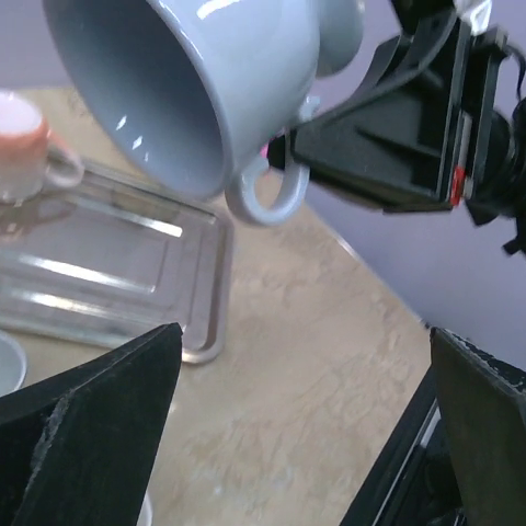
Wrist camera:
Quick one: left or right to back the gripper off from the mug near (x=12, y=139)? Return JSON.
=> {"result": "right"}
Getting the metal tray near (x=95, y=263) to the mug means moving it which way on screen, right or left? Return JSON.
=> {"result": "left"}
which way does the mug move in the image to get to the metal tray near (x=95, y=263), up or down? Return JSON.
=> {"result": "down"}
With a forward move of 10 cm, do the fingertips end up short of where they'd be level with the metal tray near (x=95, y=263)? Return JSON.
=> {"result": true}
